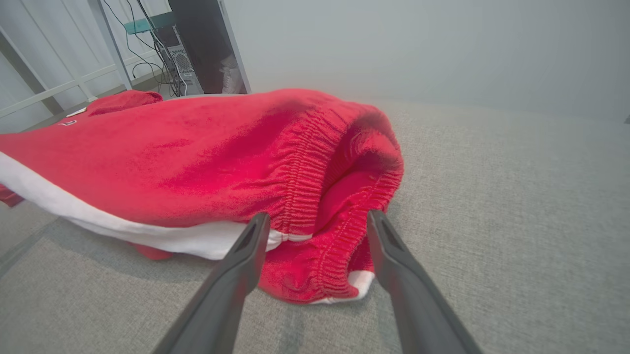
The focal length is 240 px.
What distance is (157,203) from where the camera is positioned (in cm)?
12.9

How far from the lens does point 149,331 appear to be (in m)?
0.135

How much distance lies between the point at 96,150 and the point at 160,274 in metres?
0.091

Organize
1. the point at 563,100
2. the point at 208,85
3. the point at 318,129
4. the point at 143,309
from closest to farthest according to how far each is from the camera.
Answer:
the point at 318,129, the point at 143,309, the point at 563,100, the point at 208,85

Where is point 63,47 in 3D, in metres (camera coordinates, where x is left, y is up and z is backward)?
(1.463, 0.749, -1.344)

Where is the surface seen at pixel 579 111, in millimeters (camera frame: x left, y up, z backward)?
(-514, 124, -448)

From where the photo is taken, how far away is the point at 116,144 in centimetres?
15.6

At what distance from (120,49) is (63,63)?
0.639 m

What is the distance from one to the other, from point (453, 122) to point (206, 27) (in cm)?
112.2

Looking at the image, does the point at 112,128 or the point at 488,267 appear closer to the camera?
the point at 488,267

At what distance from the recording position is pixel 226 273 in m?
0.072

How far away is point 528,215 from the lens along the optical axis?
0.501 feet

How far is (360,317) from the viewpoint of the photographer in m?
0.122

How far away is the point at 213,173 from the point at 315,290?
0.272 ft

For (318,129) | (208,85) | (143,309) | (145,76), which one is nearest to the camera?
(318,129)

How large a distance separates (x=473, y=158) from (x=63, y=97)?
2.085m

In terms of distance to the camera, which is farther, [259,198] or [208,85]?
[208,85]

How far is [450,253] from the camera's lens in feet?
0.457

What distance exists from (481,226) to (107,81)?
2113 mm

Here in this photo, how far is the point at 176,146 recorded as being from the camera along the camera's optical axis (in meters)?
0.147

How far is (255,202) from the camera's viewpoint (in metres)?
0.121

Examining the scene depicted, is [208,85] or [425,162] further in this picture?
[208,85]

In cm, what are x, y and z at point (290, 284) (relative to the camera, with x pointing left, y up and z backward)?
(1.2, -5.7, -12.8)
